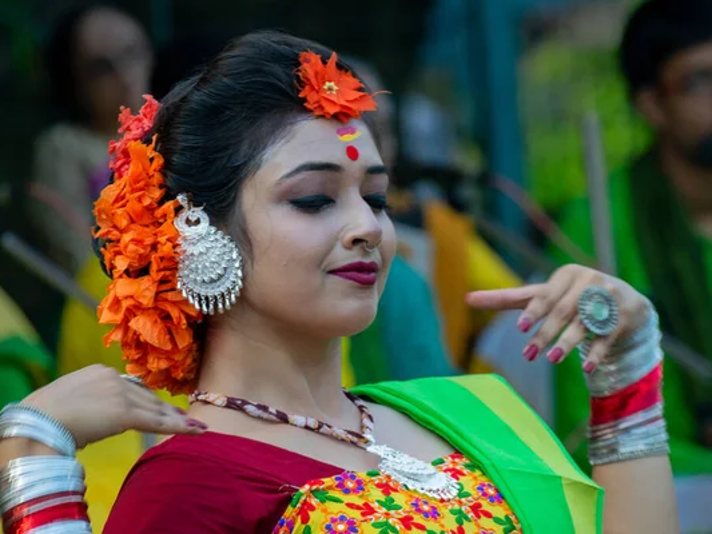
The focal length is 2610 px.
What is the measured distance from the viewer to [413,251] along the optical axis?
30.6 ft

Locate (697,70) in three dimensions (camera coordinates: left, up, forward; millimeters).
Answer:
(-1233, 711, 9431)

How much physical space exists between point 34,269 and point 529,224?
4.36 meters

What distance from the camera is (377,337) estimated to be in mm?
7835

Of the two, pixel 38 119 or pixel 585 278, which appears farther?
pixel 38 119

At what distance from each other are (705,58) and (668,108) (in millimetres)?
284

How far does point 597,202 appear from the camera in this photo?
26.9 feet

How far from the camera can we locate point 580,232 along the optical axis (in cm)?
948

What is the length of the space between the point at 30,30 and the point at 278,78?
5469 mm

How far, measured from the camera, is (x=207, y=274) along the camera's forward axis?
4.37 metres

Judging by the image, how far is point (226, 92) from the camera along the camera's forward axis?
14.7 feet

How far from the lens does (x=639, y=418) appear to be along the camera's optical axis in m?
4.79

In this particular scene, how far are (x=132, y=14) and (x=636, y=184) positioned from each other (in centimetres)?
219

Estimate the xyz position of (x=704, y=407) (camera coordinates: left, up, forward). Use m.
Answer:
(-1.18, -0.48, 8.88)

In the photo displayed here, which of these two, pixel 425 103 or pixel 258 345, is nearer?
pixel 258 345

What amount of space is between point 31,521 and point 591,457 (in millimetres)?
1540

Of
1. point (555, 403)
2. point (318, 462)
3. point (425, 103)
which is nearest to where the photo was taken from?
point (318, 462)

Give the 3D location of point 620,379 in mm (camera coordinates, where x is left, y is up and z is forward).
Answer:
(-484, -207, 4790)

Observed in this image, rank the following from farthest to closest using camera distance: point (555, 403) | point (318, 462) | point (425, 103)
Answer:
point (425, 103)
point (555, 403)
point (318, 462)

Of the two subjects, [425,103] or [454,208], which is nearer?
[454,208]

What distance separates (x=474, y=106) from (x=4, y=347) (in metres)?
5.09

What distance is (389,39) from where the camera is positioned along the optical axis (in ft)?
39.2

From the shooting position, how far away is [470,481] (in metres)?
4.45
